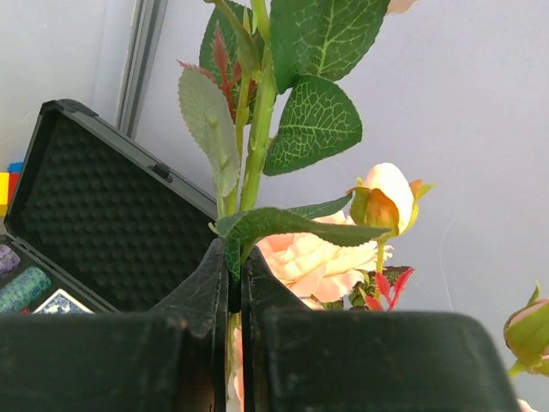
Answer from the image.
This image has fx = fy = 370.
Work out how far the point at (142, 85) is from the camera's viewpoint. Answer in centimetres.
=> It's about 59.5cm away.
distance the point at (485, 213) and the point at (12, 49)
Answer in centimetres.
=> Roughly 59.1cm in a straight line.
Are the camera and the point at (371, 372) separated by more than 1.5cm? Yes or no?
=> Yes
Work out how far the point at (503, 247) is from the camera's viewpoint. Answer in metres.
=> I'd estimate 0.355m.
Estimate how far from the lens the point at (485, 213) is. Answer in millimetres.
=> The point at (485, 213) sits about 355mm away.
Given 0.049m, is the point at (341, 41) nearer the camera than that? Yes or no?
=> No
